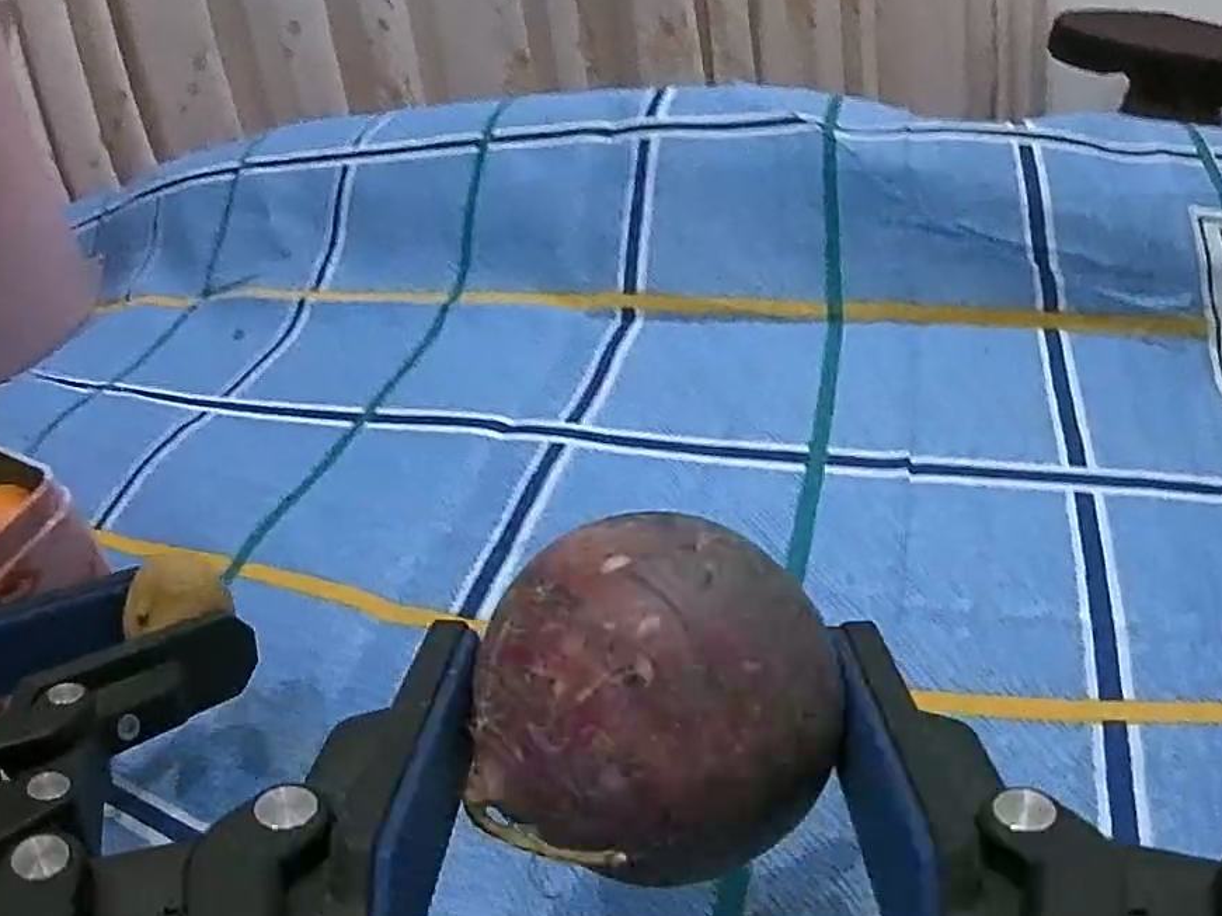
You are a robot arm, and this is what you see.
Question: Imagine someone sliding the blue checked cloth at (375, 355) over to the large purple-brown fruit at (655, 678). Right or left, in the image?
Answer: right

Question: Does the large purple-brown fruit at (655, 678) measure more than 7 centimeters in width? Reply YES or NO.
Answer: NO

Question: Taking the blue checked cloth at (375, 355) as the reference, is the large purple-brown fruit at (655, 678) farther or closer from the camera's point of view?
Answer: closer

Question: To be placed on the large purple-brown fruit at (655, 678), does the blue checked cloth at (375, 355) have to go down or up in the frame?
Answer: down

